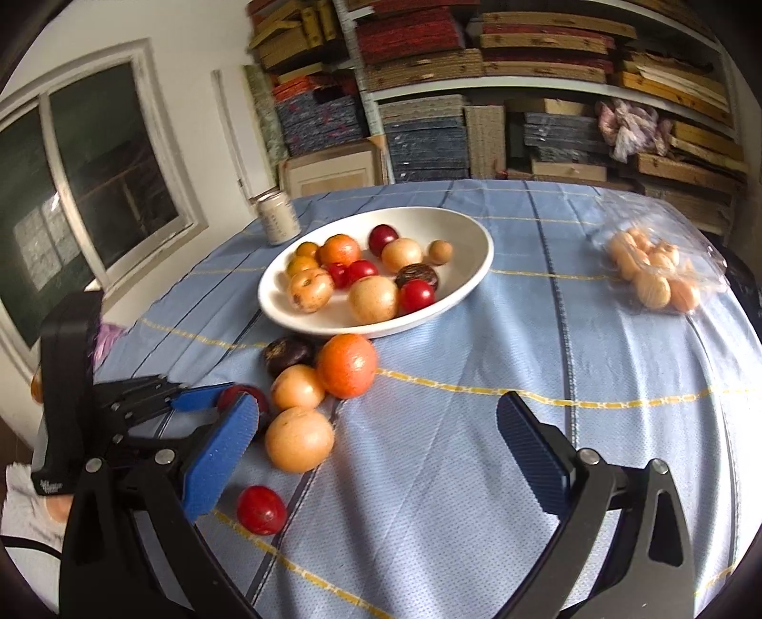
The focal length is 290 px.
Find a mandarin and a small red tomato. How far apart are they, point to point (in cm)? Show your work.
Mandarin: pixel (347, 362), depth ≈ 19.1 cm
Small red tomato: pixel (260, 512), depth ≈ 13.0 cm
Offset in the image plane ≈ 9.5 cm
Depth offset = 19.1 − 13.0 = 6.1 cm
Total distance = √(offset in the image plane² + depth offset²) = √(9.5² + 6.1²) = 11.3 cm
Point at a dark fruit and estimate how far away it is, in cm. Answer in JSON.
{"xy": [289, 351], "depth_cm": 24.0}
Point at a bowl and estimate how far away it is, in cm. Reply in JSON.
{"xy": [424, 224], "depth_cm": 37.8}
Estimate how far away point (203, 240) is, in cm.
121.4
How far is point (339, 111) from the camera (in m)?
1.275
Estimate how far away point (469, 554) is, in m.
0.109
